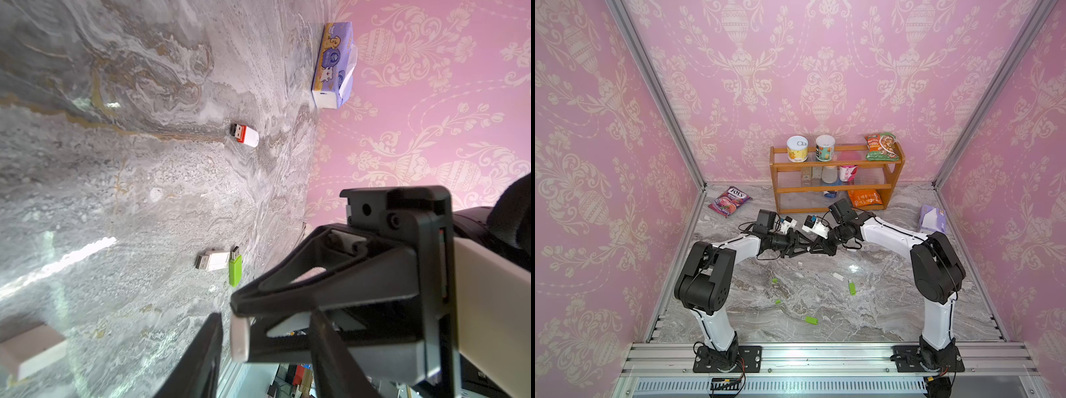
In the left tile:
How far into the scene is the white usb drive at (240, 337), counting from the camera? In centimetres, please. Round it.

9cm

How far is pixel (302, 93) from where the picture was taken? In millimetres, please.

423mm

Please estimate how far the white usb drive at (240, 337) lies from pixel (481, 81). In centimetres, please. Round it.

76cm

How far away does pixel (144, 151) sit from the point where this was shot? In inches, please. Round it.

5in

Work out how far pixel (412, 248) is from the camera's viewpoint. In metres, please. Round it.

0.10m

